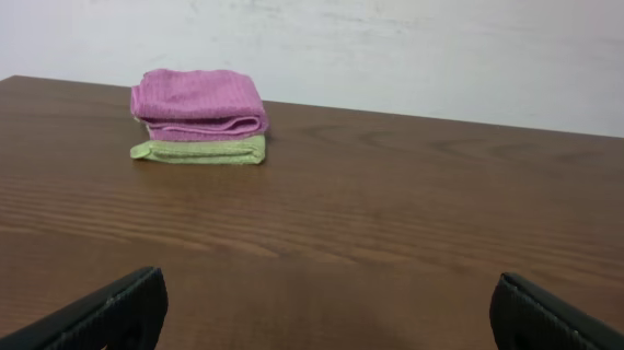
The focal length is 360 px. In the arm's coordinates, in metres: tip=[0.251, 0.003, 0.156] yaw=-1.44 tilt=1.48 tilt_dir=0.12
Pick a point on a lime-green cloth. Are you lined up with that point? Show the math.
Lime-green cloth: pixel (234, 151)
Spot straight below the gripper: below the picture
Gap right in the picture ~ -0.099 m
Gap up in the picture ~ 0.318 m
Picture right, in the arm's axes = (cos(yaw), sin(yaw)) = (cos(-1.44), sin(-1.44)) = (0.130, -0.991)
Picture up, in the arm's axes = (-sin(yaw), cos(yaw)) = (0.991, 0.130)
Move = gap right * picture right + gap up * picture up = -0.099 * (0.130, -0.991) + 0.318 * (0.991, 0.130) = (0.302, 0.139) m
Goal = tip + move = (0.251, 0.003) + (0.302, 0.139) = (0.553, 0.142) m
Distance to move = sqrt(0.302**2 + 0.139**2) = 0.332 m
Lined up (within 0.02 m)? 0.332 >= 0.02, so no
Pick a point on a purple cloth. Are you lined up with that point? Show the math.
Purple cloth: pixel (196, 106)
Spot straight below the gripper: below the picture
Gap right in the picture ~ -0.148 m
Gap up in the picture ~ 0.337 m
Picture right, in the arm's axes = (cos(yaw), sin(yaw)) = (cos(-1.44), sin(-1.44)) = (0.130, -0.991)
Picture up, in the arm's axes = (-sin(yaw), cos(yaw)) = (0.991, 0.130)
Move = gap right * picture right + gap up * picture up = -0.148 * (0.130, -0.991) + 0.337 * (0.991, 0.130) = (0.315, 0.190) m
Goal = tip + move = (0.251, 0.003) + (0.315, 0.190) = (0.566, 0.193) m
Distance to move = sqrt(0.315**2 + 0.190**2) = 0.368 m
Lined up (within 0.02 m)? 0.368 >= 0.02, so no
